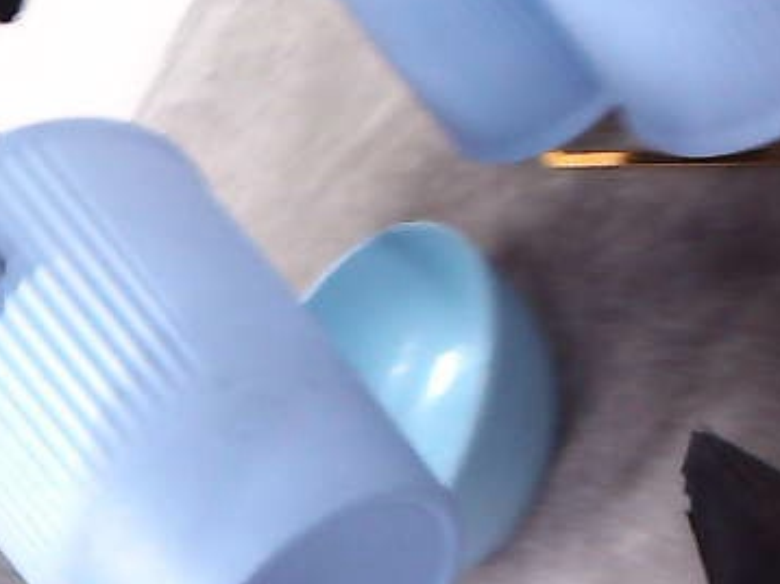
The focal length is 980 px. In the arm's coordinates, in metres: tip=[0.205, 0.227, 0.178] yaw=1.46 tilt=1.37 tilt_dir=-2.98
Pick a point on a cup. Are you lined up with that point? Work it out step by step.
Cup: at (153, 410)
Spot straight below the gripper: below the image
Error right in the image: about -0.042 m
Error up in the image: about 0.034 m
Image right, in the arm's axes = (cos(yaw), sin(yaw)) = (cos(1.46), sin(1.46)) = (0.111, 0.994)
Image up, in the arm's axes = (-sin(yaw), cos(yaw)) = (-0.994, 0.111)
Move = error right * image right + error up * image up = -0.042 * (0.111, 0.994) + 0.034 * (-0.994, 0.111) = (-0.038, -0.038) m
Goal = tip + move = (0.205, 0.227) + (-0.038, -0.038) = (0.167, 0.189) m
Distance to move = sqrt((-0.038)^2 + (-0.038)^2) = 0.054 m
Lined up (within 0.02 m)? 0.054 >= 0.02, so no
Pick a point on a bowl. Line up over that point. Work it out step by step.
Bowl: at (447, 369)
Spot straight below the gripper: below the image
Error right in the image: about -0.097 m
Error up in the image: about 0.154 m
Image right, in the arm's axes = (cos(yaw), sin(yaw)) = (cos(1.46), sin(1.46)) = (0.111, 0.994)
Image up, in the arm's axes = (-sin(yaw), cos(yaw)) = (-0.994, 0.111)
Move = error right * image right + error up * image up = -0.097 * (0.111, 0.994) + 0.154 * (-0.994, 0.111) = (-0.164, -0.079) m
Goal = tip + move = (0.205, 0.227) + (-0.164, -0.079) = (0.041, 0.148) m
Distance to move = sqrt((-0.164)^2 + (-0.079)^2) = 0.182 m
Lined up before moving (within 0.02 m)? 0.182 >= 0.02, so no
